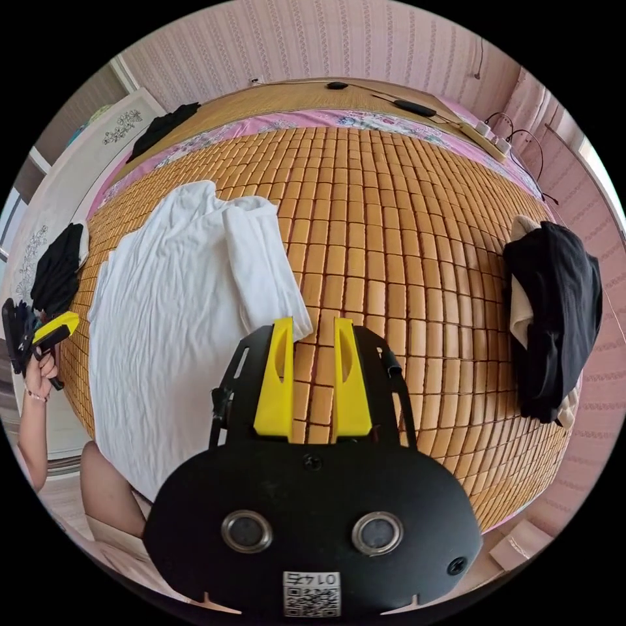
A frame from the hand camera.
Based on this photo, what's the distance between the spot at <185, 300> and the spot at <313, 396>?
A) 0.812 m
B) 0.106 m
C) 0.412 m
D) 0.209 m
D
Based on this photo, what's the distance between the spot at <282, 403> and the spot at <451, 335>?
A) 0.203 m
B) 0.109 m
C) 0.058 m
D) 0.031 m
A
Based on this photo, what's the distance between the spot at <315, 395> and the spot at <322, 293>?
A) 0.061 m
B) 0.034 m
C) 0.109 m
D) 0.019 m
C
